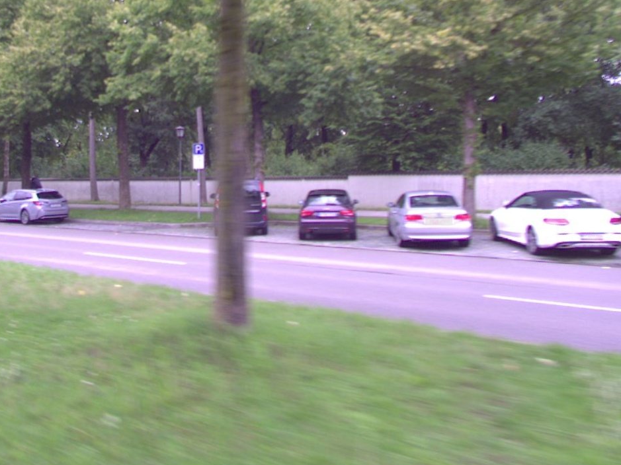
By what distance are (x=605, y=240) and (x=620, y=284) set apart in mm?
3391

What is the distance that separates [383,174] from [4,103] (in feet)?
63.3

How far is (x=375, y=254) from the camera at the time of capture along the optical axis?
1671 centimetres

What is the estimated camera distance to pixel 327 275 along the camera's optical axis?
11.9 meters

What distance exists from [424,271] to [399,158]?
2124cm

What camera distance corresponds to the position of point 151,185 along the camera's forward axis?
43495 millimetres

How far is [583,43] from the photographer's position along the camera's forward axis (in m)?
19.5

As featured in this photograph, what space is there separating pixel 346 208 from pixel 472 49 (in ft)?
17.6

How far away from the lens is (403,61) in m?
19.3

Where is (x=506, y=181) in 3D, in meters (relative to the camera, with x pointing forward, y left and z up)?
(31.21, -8.71, 2.28)

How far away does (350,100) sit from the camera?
84.1 feet

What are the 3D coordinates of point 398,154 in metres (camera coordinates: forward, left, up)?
(33.07, -4.23, 3.76)

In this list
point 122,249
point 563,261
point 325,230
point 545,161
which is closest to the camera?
point 563,261

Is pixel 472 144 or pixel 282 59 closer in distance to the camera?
pixel 472 144

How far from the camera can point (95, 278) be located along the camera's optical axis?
10708 millimetres

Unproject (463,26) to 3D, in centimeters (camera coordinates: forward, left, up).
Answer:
(1842, -415, 550)

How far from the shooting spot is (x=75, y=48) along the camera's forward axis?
24535 mm

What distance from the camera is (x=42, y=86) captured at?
26.1 metres

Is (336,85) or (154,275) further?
(336,85)

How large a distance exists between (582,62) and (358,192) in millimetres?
15735

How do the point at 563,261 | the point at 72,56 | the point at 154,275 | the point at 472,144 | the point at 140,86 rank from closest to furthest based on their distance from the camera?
the point at 154,275, the point at 563,261, the point at 472,144, the point at 140,86, the point at 72,56

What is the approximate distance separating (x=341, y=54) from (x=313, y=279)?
1191 cm

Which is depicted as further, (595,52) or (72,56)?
(72,56)
